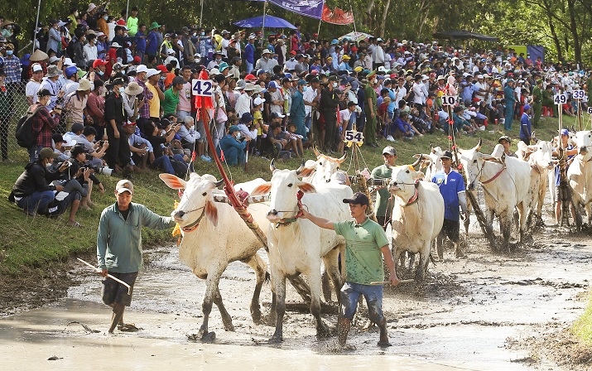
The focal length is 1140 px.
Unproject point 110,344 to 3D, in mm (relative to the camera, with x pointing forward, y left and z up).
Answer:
(12491, 2041, -1745)

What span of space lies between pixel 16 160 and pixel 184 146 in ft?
12.1

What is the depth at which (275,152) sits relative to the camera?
26511mm

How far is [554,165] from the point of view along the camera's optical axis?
22252mm

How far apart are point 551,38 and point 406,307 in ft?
206

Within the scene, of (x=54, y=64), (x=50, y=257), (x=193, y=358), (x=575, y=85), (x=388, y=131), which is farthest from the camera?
(x=575, y=85)

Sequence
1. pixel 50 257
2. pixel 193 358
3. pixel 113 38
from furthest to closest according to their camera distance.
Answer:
pixel 113 38 > pixel 50 257 > pixel 193 358

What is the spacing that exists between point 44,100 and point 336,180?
578 cm

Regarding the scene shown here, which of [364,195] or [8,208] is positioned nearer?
[364,195]

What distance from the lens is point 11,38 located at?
23538 millimetres

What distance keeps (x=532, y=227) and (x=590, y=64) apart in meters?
50.4

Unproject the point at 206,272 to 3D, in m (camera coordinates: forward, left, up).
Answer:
(13.18, 1.04, -1.01)

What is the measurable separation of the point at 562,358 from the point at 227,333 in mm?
3874

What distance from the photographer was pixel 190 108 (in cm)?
2349

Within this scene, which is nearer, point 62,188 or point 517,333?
point 517,333

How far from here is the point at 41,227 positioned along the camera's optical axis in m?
17.9

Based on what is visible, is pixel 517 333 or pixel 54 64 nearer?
pixel 517 333

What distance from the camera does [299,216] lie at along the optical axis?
1239 centimetres

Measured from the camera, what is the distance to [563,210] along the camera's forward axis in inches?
931

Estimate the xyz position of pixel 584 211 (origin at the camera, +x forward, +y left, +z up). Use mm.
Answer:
(23291, -5942, -536)

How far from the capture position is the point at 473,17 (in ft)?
185

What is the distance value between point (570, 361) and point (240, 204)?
403cm

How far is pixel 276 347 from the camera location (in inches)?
494
